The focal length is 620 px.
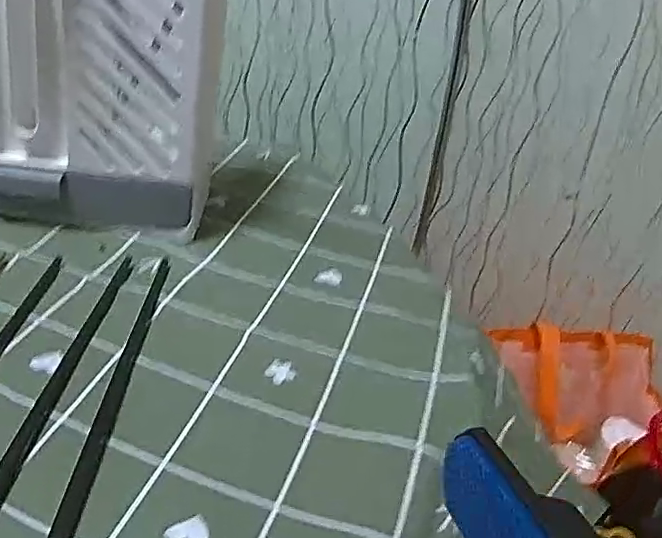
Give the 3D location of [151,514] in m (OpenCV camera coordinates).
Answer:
(-0.063, 0.091, 0.208)

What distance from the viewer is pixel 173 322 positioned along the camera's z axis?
1.006 ft

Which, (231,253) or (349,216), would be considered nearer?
(231,253)

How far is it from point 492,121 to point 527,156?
60 millimetres

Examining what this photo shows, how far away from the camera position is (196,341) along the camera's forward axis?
299 millimetres

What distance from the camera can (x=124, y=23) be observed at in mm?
300

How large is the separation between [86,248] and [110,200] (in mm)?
33

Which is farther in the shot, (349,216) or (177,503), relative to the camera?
(349,216)

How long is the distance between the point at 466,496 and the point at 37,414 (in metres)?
0.194

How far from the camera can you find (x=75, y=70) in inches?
12.34

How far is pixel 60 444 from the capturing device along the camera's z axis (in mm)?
224

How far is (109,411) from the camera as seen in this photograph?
0.246m

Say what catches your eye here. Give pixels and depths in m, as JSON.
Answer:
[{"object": "green cloth", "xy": [299, 355], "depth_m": 0.305}]

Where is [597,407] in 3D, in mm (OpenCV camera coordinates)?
(328, 160, 681)

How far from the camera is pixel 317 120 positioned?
77.0cm

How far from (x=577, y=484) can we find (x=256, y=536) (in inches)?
7.37

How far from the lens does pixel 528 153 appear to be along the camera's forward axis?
0.710 meters

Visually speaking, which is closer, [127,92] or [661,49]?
[127,92]
